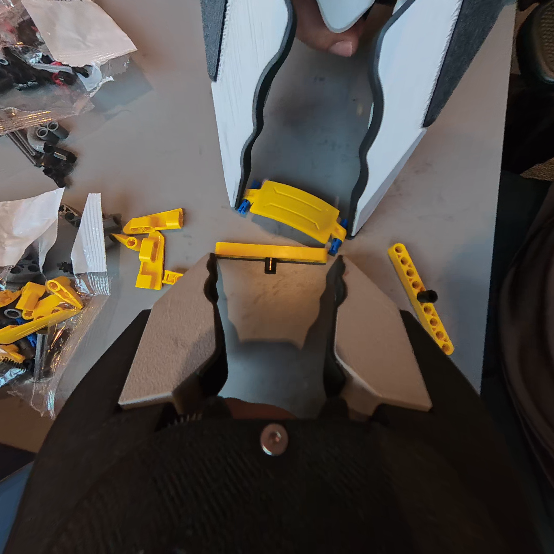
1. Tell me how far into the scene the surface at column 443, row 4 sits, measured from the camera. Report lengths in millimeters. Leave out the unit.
80
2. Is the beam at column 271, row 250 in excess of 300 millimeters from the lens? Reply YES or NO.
NO
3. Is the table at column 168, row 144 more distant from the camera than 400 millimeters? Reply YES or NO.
NO
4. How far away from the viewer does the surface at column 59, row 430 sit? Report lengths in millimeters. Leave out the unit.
55
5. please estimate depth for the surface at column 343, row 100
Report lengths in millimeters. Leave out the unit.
168
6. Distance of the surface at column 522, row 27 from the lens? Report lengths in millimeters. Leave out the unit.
184
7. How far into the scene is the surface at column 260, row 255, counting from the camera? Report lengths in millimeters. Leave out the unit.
147
